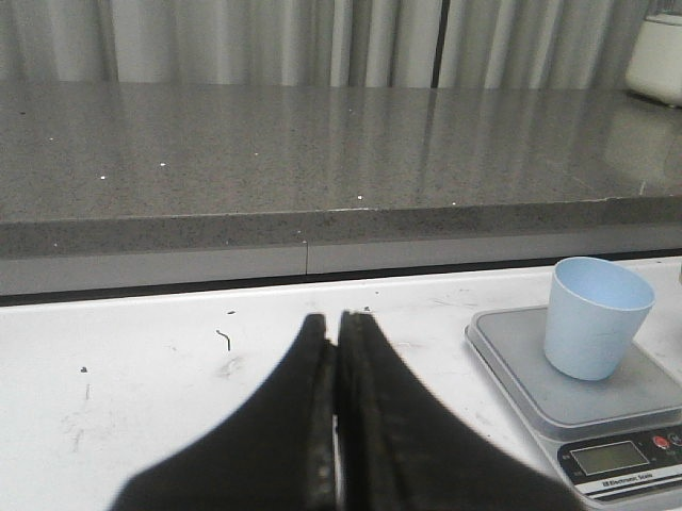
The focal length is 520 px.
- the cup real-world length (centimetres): 10.0
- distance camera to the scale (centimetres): 41.0
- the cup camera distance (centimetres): 41.0
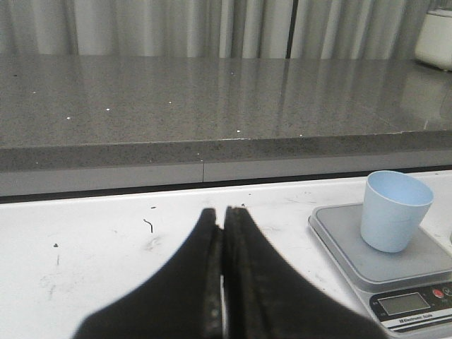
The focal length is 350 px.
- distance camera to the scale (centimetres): 41.2
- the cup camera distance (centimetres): 42.4
